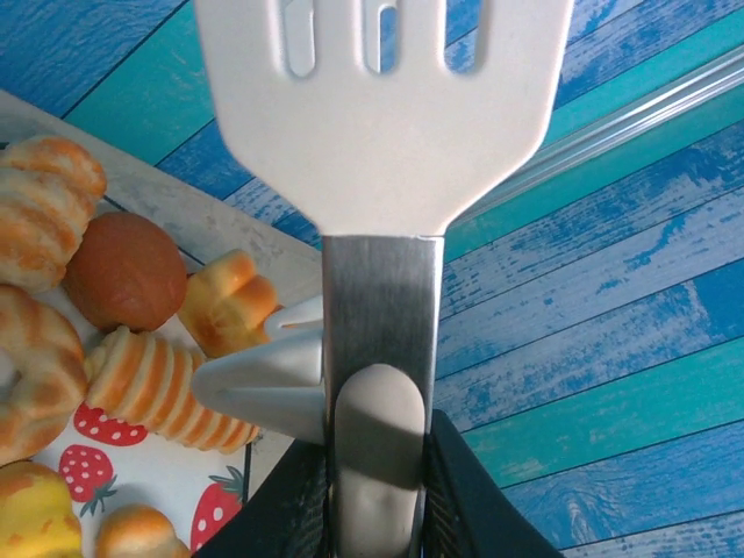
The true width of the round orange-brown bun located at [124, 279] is 8 centimeters.
